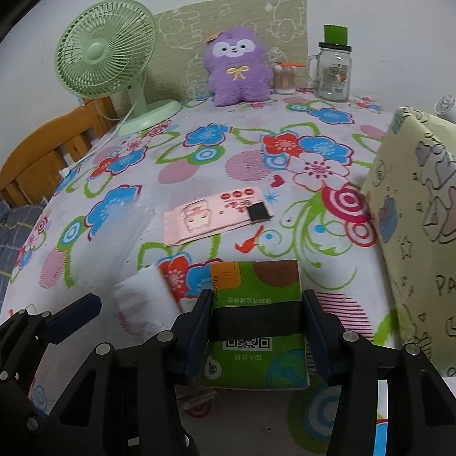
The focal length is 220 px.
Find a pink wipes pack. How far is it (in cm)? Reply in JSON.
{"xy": [217, 214], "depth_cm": 17.5}
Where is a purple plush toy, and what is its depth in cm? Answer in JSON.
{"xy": [240, 67], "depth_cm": 33.2}
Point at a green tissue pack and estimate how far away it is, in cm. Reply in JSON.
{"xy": [256, 298], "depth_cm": 11.0}
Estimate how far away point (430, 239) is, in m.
0.083
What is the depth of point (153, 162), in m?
0.263
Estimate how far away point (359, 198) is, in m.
0.189
